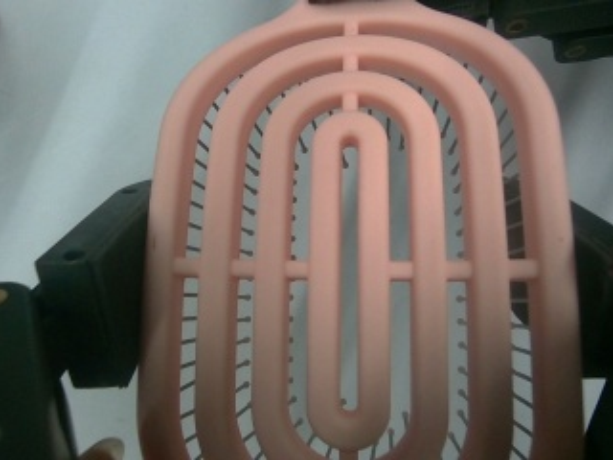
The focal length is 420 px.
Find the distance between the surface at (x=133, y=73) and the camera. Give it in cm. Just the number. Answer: 17.2
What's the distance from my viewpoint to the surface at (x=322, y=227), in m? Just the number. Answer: 0.069
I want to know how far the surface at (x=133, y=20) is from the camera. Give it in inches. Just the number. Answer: 6.8
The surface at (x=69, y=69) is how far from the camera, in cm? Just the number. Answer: 17.3
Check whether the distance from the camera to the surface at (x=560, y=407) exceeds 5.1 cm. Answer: yes
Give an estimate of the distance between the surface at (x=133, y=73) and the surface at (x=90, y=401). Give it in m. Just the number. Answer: 0.136
